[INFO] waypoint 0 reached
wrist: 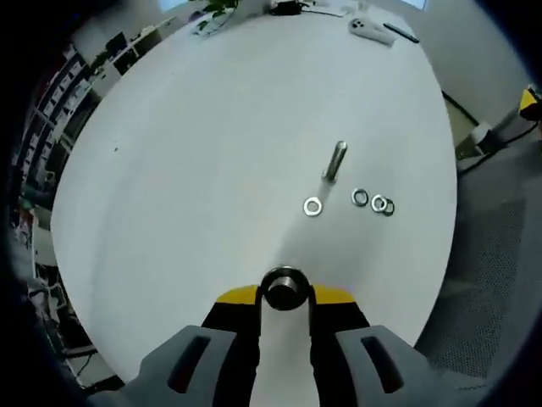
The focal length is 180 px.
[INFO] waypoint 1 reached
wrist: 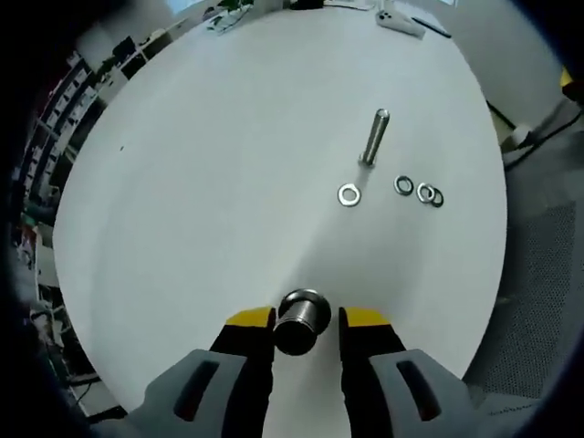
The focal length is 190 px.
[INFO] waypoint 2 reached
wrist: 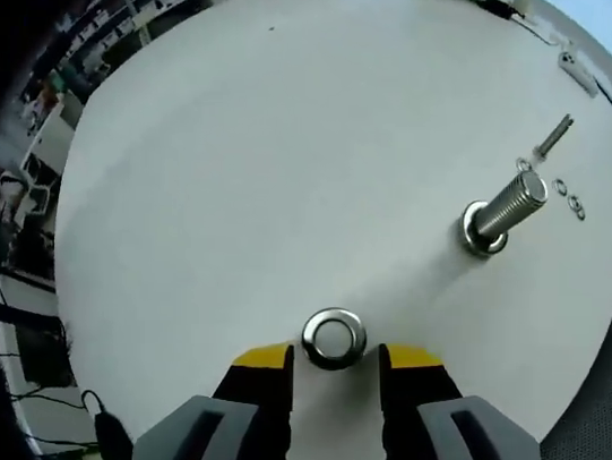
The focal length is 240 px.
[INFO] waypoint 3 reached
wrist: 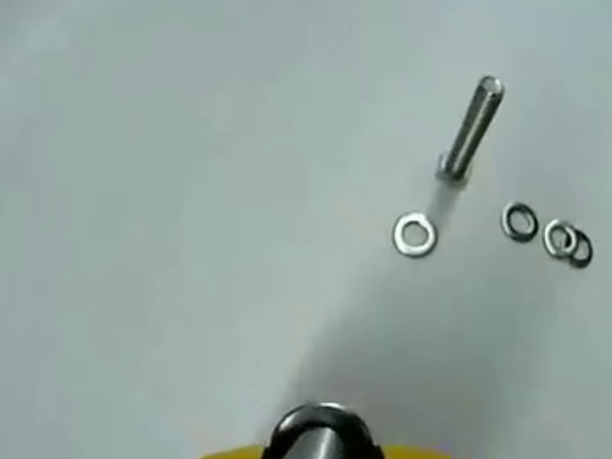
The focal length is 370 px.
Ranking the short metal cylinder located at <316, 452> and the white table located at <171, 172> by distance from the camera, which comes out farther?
white table
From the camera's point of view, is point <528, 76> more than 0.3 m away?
nope
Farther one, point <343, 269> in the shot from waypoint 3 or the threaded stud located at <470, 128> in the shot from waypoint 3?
point <343, 269> in the shot from waypoint 3
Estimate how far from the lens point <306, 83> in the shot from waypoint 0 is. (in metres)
0.228
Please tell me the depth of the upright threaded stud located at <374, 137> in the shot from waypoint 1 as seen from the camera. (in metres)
0.121
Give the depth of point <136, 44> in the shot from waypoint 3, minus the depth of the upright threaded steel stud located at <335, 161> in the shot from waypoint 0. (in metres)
0.088
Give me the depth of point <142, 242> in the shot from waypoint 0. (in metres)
0.184
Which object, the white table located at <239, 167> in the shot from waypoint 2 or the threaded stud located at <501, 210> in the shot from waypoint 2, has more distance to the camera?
white table
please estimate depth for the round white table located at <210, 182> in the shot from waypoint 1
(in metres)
0.172
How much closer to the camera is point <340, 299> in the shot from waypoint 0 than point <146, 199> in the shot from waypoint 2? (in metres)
0.114
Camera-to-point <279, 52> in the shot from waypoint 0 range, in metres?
0.261
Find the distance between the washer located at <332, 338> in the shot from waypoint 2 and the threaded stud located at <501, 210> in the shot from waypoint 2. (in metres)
0.117
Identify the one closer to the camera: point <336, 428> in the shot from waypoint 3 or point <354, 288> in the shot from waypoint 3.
point <336, 428> in the shot from waypoint 3
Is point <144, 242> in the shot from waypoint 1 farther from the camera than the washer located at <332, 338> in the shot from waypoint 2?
yep
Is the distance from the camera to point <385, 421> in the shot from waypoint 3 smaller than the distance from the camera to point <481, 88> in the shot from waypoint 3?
nope
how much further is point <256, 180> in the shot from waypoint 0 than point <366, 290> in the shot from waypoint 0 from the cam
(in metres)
0.037
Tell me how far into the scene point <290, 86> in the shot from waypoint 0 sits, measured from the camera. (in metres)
0.227
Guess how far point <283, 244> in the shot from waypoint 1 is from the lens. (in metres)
0.152
